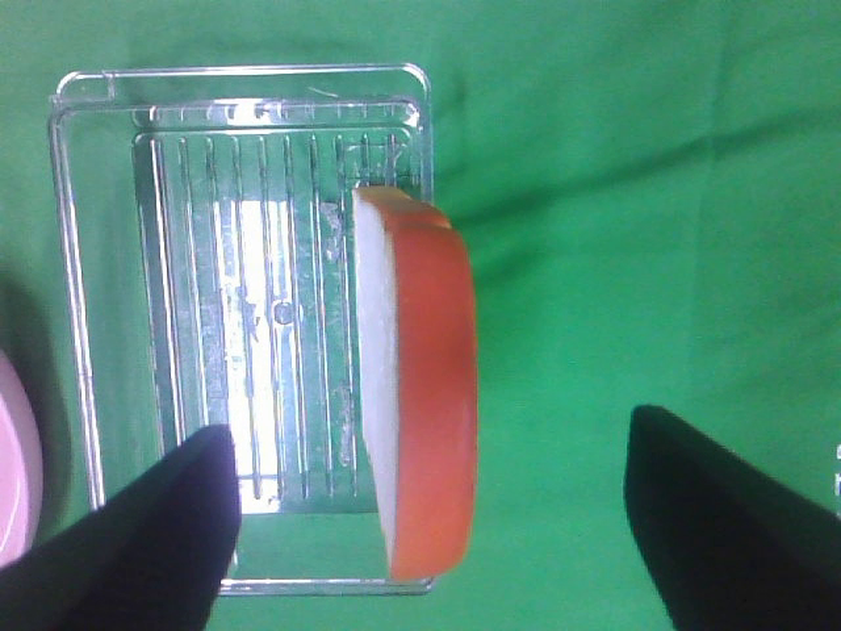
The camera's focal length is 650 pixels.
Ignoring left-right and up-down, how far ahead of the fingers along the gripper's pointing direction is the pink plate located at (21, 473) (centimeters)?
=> About 13.2 cm, forward only.
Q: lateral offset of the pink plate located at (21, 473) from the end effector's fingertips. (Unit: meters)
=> Should be 0.162 m to the left.
